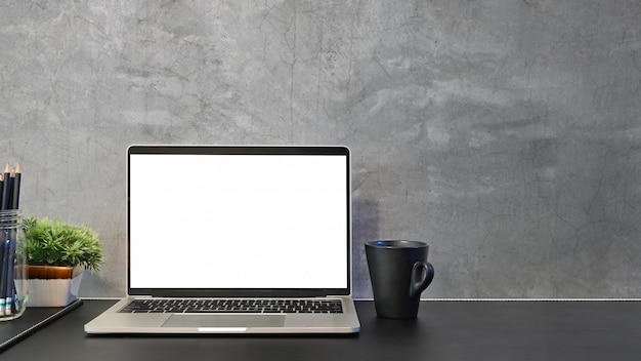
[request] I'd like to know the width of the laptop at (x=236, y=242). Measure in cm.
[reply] Something like 29.6 centimetres.
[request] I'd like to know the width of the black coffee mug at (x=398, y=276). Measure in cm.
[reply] Something like 9.6 centimetres.
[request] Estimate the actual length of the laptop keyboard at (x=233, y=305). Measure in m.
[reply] Around 0.282 metres, longest side.
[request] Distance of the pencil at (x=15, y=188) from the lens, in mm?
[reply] Close to 1193 millimetres.
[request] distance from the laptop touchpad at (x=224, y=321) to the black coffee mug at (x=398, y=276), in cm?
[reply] That's roughly 22.4 centimetres.
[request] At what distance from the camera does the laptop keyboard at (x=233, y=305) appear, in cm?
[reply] Roughly 123.5 centimetres.
